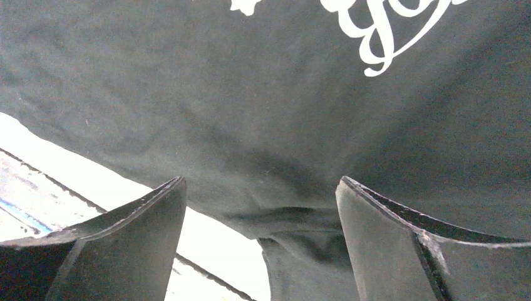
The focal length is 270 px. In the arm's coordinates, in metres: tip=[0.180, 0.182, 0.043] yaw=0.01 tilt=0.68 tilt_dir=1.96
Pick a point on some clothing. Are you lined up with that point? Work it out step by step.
Clothing: pixel (192, 90)
Where the gripper would land, going straight down: (272, 168)
Gap right in the picture ≈ -0.056 m
Gap up in the picture ≈ 0.049 m
Picture right, in the arm's axes = (cos(yaw), sin(yaw)) = (cos(0.01), sin(0.01)) = (1.000, 0.010)
Picture up, in the arm's axes = (-sin(yaw), cos(yaw)) = (-0.010, 1.000)
Move = gap right * picture right + gap up * picture up = -0.056 * (1.000, 0.010) + 0.049 * (-0.010, 1.000) = (-0.056, 0.048) m
New position = tip + move = (0.180, 0.182) + (-0.056, 0.048) = (0.124, 0.230) m
Distance to move = sqrt((-0.056)^2 + 0.048^2) = 0.074 m
Lined up (within 0.02 m)? 0.074 >= 0.02, so no
